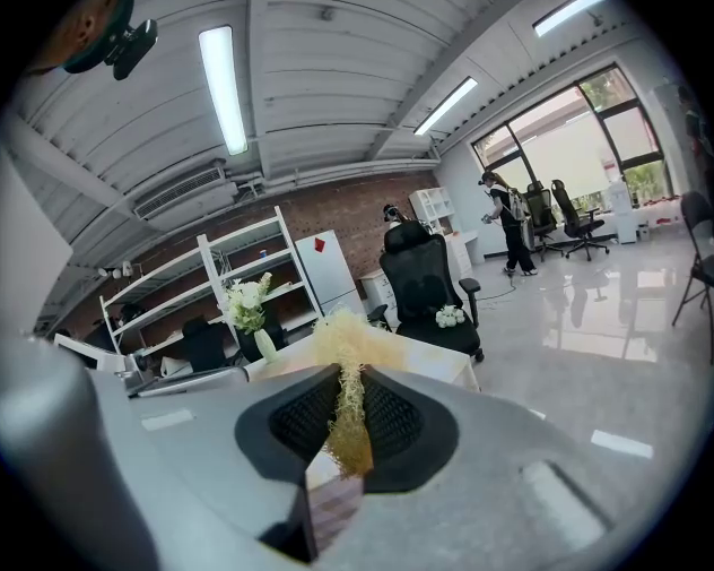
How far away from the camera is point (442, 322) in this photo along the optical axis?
0.96 m

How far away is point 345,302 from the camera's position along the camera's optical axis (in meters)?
2.16

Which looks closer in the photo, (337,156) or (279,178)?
(279,178)

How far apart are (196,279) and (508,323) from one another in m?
3.82

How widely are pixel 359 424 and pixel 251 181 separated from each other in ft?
9.08

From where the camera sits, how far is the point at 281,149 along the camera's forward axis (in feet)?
6.17

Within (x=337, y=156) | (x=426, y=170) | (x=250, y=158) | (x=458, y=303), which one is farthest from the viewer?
(x=426, y=170)

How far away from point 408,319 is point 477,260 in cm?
346.1

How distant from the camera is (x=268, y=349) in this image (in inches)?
21.85

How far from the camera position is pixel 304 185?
2408mm

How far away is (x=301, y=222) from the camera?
2.55m

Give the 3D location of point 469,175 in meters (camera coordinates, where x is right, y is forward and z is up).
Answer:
(2.461, 2.929, 2.356)

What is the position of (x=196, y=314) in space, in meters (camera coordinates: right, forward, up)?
(-2.325, 1.890, -0.446)

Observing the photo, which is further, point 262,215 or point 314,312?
point 262,215

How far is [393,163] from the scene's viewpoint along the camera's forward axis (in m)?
2.75

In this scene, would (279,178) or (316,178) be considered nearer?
(279,178)

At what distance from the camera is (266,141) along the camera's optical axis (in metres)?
1.44

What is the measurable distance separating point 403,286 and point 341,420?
1227 mm

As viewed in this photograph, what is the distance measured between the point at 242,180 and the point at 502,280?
398.3 cm

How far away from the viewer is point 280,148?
184.8 cm

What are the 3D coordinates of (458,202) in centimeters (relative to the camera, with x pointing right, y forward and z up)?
(236.9, 341.2, 190.4)

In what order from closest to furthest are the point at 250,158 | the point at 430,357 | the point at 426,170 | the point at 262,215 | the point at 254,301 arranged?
the point at 430,357
the point at 254,301
the point at 250,158
the point at 262,215
the point at 426,170

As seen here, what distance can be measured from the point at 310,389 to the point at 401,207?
368.8cm
